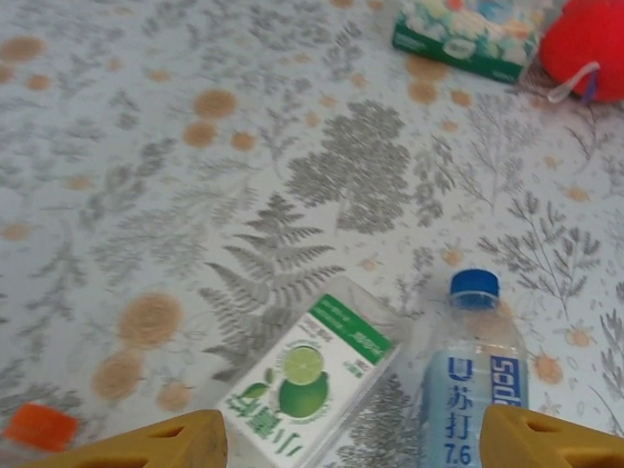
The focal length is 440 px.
Operator: As seen in the frame, on which horizontal side of the fingertips is the orange cap @ (39, 426)?
Robot: Left
Operator: State whether the red ball appears to the left or right of the gripper in the photo.
Robot: Right
Operator: quick depth q: does the lime-label bottle @ (300, 395) need to go farther from the cam or closer to the cam to get to the green packet?
Robot: Farther
Operator: Answer farther or closer: relative to the camera, which way must the green packet move to reach the soda bottle @ (474, 389)?
Robot: Closer
Operator: Approaching the green packet: gripper down or up in the image?
Robot: Up
Operator: To reach where the lime-label bottle @ (300, 395) sits, must the red ball move closer to the camera or farther from the camera?
Robot: Closer
Operator: To put the red ball where the soda bottle @ (474, 389) is, should it go right or left in the photo?
Robot: Left
Operator: If the gripper picked up the red ball, would it bring it closer to the camera or farther from the camera to place it at the orange cap @ (39, 426)?
Robot: Closer
